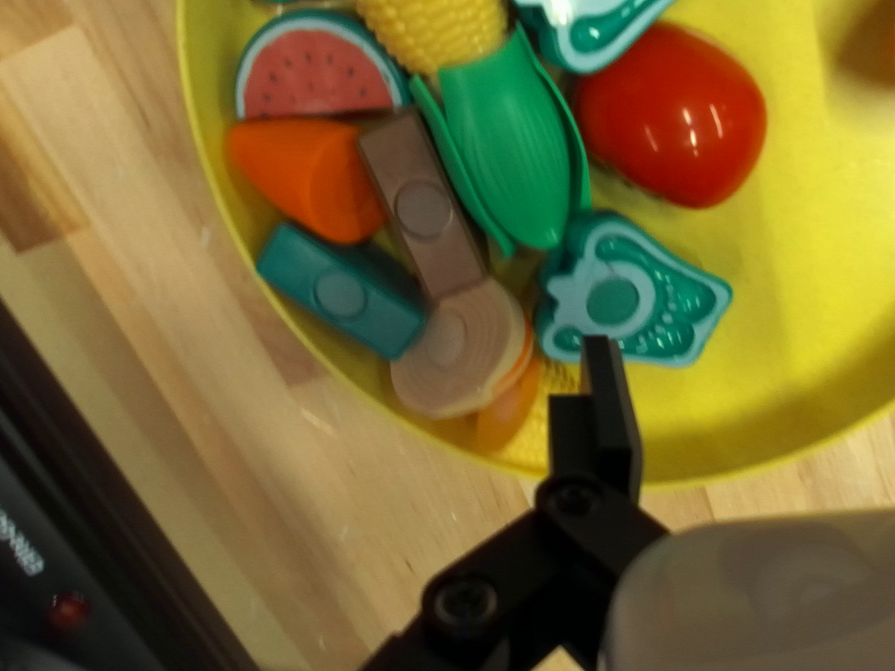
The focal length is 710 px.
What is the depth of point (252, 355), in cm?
26.8
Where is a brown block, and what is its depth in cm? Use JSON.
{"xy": [424, 207], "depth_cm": 20.3}
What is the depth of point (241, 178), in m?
0.216
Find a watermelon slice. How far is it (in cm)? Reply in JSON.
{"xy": [318, 73], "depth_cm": 19.3}
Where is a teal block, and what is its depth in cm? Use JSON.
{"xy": [342, 287], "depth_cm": 21.7}
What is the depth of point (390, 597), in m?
0.323
